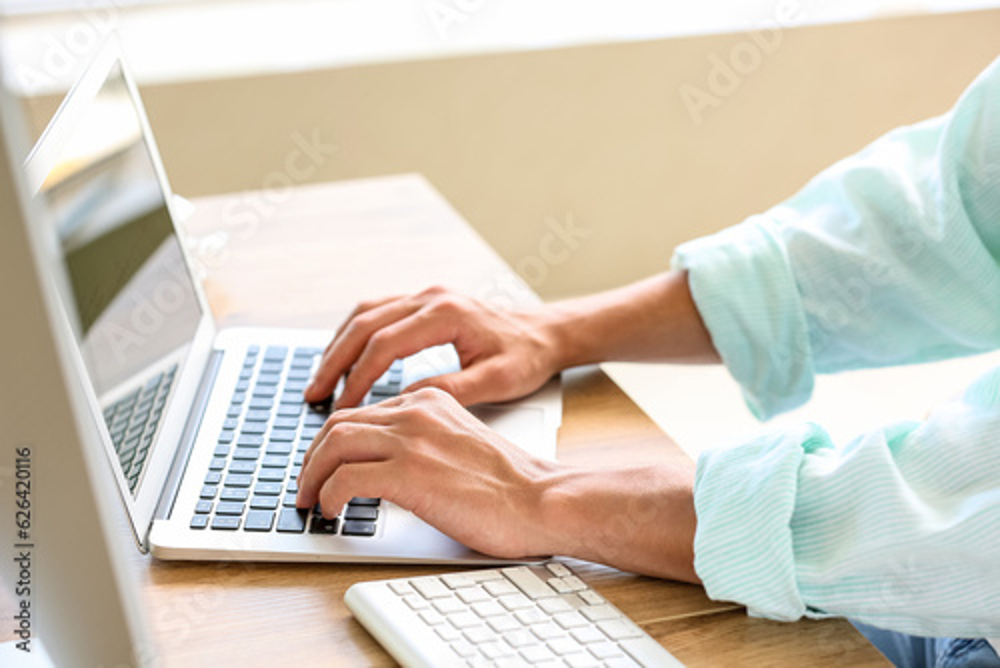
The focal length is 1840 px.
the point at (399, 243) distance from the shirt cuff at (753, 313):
0.44 m
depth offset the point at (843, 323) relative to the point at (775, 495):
0.32 m
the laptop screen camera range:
1.40 m
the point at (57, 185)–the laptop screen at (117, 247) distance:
0.10 m
